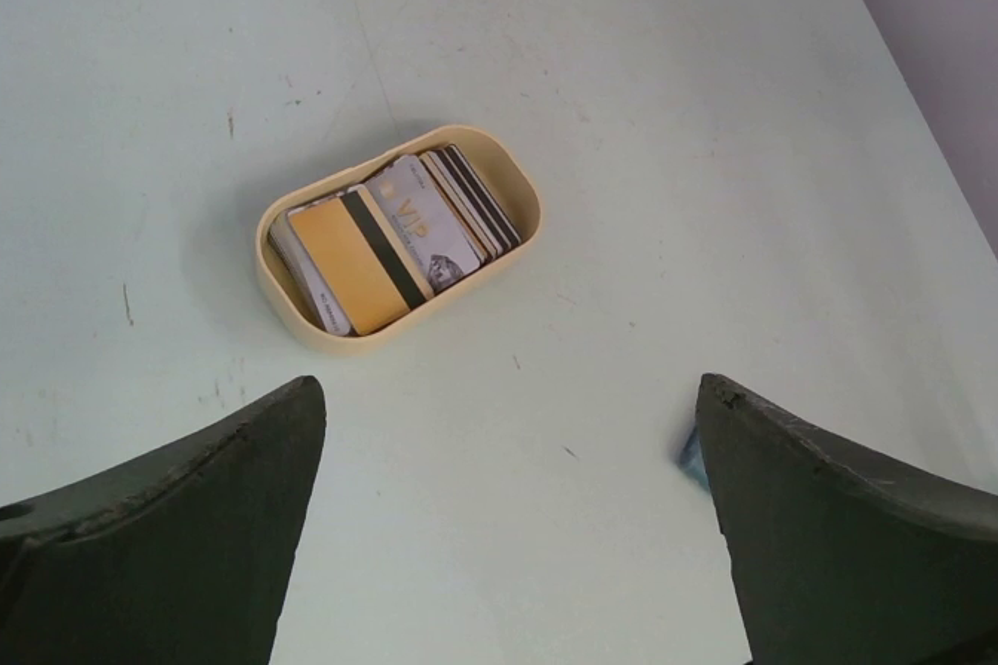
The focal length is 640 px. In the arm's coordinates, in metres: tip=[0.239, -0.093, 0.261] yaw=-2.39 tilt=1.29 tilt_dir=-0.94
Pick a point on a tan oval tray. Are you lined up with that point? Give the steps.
Tan oval tray: at (291, 315)
Where the gripper would land if lowered vertically: (348, 499)
Offset right in the picture: about -0.045 m
Offset up in the picture: about 0.094 m
Picture right, in the arm's axes = (cos(yaw), sin(yaw)) = (cos(-2.39), sin(-2.39)) = (-0.731, -0.683)
Picture up, in the arm's axes = (-sin(yaw), cos(yaw)) = (0.683, -0.731)
Move = offset right * picture right + offset up * picture up = -0.045 * (-0.731, -0.683) + 0.094 * (0.683, -0.731) = (0.097, -0.038) m
Goal = tip + move = (0.239, -0.093) + (0.097, -0.038) = (0.336, -0.131) m
Length of the move = sqrt(0.097^2 + (-0.038)^2) = 0.104 m
Lined up (within 0.02 m)? 0.104 >= 0.02, so no
